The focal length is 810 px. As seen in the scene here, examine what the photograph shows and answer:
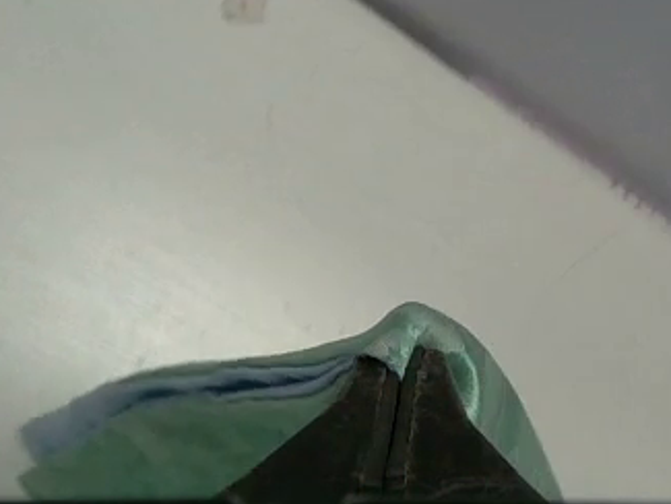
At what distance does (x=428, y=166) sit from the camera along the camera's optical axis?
1.751ft

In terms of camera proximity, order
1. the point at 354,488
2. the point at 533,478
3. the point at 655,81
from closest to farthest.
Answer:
the point at 354,488
the point at 655,81
the point at 533,478

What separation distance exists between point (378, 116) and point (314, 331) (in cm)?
14.7

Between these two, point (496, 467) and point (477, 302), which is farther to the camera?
point (477, 302)

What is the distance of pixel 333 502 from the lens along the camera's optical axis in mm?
80

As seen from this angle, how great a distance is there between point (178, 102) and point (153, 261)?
0.097 metres

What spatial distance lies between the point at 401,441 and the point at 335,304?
39.8 cm

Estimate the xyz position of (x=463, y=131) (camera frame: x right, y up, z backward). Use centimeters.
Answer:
(8.8, 8.2, -54.8)

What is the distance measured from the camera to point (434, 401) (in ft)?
0.366

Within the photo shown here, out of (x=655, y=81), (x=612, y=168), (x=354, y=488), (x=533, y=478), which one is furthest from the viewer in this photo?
(x=612, y=168)

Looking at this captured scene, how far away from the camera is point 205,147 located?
493mm

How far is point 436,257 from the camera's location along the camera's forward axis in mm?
523

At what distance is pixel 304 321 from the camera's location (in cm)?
48.8

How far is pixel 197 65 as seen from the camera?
50.2 cm

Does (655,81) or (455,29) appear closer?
(655,81)

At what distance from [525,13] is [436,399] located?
418mm

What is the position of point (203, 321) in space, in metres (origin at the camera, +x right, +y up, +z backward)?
(-0.073, -0.039, -0.471)

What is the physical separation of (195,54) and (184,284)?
0.140 metres

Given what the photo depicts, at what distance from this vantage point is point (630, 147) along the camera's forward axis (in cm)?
54.3

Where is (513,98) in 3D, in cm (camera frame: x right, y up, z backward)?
(12.5, 10.8, -56.1)

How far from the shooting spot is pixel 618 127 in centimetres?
53.0

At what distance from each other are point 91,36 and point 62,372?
19.2cm

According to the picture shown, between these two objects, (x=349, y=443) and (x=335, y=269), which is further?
(x=335, y=269)
